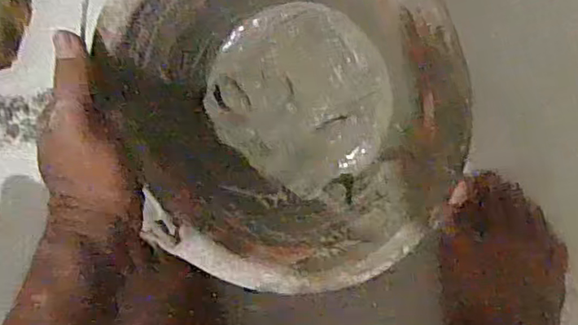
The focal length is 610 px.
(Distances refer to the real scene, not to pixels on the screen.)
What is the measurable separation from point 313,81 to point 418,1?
0.531ft

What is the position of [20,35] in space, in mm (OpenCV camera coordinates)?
(-258, -122, 570)

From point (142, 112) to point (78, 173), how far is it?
0.081 metres

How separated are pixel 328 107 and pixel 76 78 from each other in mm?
223

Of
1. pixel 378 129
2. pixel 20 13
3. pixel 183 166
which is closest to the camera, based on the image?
pixel 183 166

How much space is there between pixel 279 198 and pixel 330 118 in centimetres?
8.3

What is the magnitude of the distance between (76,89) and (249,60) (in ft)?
0.630

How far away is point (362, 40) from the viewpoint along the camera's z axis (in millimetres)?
501

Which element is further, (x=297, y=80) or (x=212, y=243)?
(x=297, y=80)

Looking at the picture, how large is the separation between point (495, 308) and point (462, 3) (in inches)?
10.43

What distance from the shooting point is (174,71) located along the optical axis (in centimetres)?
48.3

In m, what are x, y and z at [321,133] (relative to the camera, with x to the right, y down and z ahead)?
(0.027, -0.025, 0.525)

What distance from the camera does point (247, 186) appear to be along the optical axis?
50.0 cm

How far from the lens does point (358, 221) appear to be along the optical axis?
0.444 meters

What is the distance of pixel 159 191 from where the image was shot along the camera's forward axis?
0.416 metres

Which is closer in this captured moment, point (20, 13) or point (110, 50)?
point (110, 50)

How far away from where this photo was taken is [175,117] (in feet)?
1.558

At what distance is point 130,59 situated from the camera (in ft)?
1.406

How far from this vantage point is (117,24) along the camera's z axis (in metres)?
0.411

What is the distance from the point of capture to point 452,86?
0.385 m

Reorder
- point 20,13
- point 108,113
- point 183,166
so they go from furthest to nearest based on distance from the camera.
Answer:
point 20,13, point 183,166, point 108,113

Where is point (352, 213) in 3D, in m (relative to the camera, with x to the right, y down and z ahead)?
(0.047, 0.038, 0.455)
